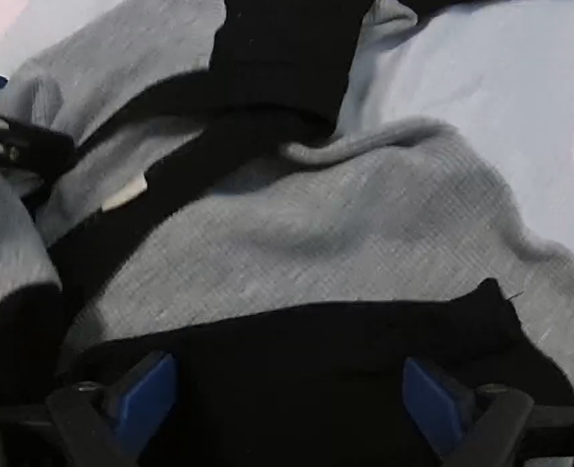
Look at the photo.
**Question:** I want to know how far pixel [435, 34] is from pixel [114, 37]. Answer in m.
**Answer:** 0.14 meters

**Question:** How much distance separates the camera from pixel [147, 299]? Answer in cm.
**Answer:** 16 centimeters

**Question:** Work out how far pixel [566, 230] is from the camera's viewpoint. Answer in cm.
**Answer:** 16 centimeters

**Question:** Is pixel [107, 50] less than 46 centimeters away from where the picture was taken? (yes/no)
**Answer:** yes

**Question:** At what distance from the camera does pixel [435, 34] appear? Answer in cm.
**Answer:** 19 centimeters

